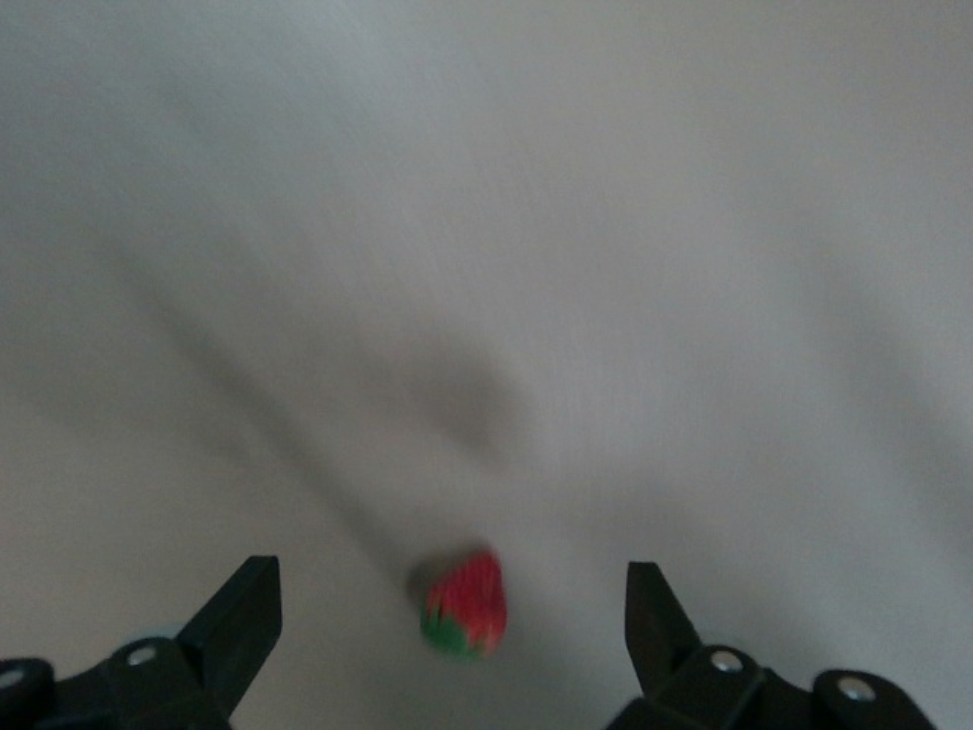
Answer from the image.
Measure the width of the strawberry from the image. Reply in plain English.
=> I'd estimate 0.030 m.
Camera distance of the strawberry? Reply in plain English.
=> The strawberry sits about 0.213 m away.
